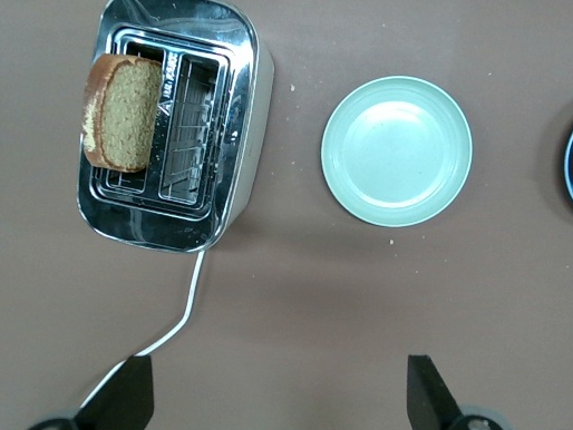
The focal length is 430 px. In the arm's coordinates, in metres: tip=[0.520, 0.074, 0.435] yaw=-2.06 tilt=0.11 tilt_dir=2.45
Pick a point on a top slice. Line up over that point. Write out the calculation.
Top slice: pixel (123, 85)
Going straight down, the gripper lands at: (308, 184)
Offset right in the picture ≈ -0.153 m
Offset up in the picture ≈ 0.122 m
Picture right, in the arm's axes = (cos(yaw), sin(yaw)) = (cos(-2.06), sin(-2.06)) = (-0.470, -0.883)
Picture up, in the arm's axes = (-sin(yaw), cos(yaw)) = (0.883, -0.470)
Move = offset right × picture right + offset up × picture up = -0.153 × (-0.470, -0.883) + 0.122 × (0.883, -0.470) = (0.180, 0.078) m
New position = tip + move = (0.520, 0.074) + (0.180, 0.078) = (0.700, 0.152) m
Length of the move = √(0.180² + 0.078²) = 0.196 m
Lined up already (within 0.02 m)? 0.196 ≥ 0.02, so no
